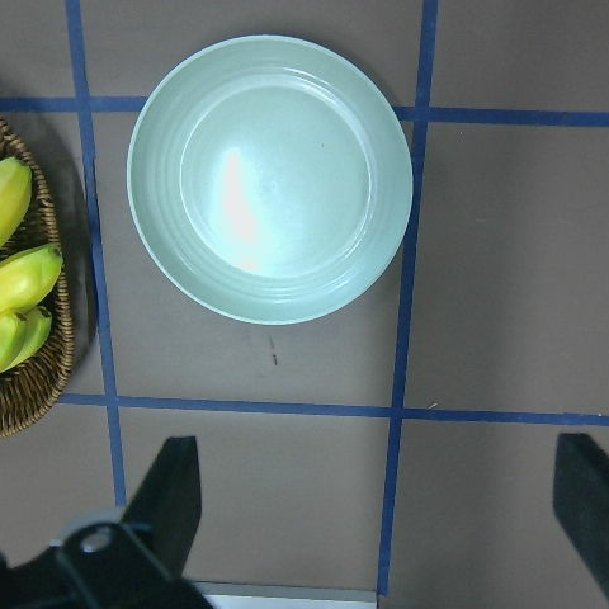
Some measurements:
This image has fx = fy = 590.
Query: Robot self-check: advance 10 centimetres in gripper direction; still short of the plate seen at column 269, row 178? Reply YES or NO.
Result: YES
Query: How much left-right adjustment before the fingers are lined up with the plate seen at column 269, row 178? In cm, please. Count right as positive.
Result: -6.3
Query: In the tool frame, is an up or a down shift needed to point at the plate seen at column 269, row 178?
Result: up
